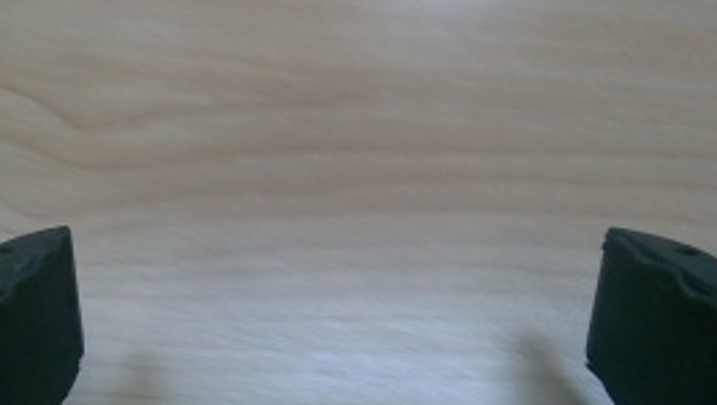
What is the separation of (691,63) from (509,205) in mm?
66

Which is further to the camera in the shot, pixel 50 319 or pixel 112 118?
pixel 112 118

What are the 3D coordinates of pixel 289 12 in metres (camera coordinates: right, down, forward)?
(-0.019, -0.052, 0.161)

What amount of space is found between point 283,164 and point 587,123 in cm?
7.2

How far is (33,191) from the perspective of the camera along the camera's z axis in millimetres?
126

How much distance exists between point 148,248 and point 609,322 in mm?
87

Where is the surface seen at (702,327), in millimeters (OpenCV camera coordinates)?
(40, 15, 75)

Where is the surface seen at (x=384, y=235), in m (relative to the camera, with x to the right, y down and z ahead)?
(0.005, 0.007, 0.128)

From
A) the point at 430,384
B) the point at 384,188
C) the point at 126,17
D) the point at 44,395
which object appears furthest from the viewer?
the point at 126,17

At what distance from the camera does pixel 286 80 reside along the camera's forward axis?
0.148 meters

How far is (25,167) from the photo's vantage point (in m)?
0.130

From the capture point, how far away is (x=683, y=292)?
0.077m

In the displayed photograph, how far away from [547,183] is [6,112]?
13.0 centimetres

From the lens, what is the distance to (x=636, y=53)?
0.160 meters

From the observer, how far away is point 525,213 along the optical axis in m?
0.133

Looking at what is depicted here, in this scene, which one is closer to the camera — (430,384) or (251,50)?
(430,384)

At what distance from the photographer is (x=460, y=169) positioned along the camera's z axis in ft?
0.452

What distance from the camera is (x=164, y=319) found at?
114mm

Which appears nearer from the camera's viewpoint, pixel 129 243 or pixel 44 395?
pixel 44 395

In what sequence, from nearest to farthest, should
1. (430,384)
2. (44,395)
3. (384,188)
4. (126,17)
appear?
1. (44,395)
2. (430,384)
3. (384,188)
4. (126,17)

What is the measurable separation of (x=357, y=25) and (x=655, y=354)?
0.110m

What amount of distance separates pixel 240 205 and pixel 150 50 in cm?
5.5

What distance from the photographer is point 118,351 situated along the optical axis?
109 millimetres
